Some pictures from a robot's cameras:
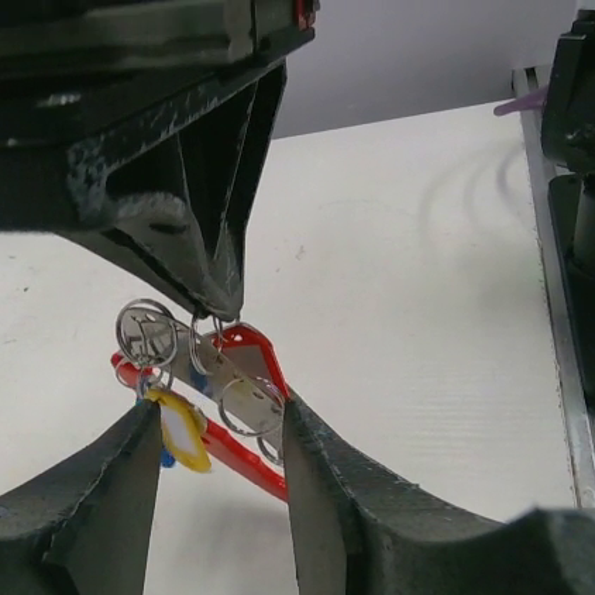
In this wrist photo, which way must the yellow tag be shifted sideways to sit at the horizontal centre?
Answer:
right
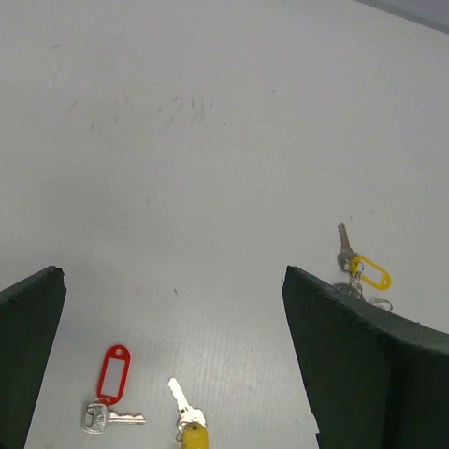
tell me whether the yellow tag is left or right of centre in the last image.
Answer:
right
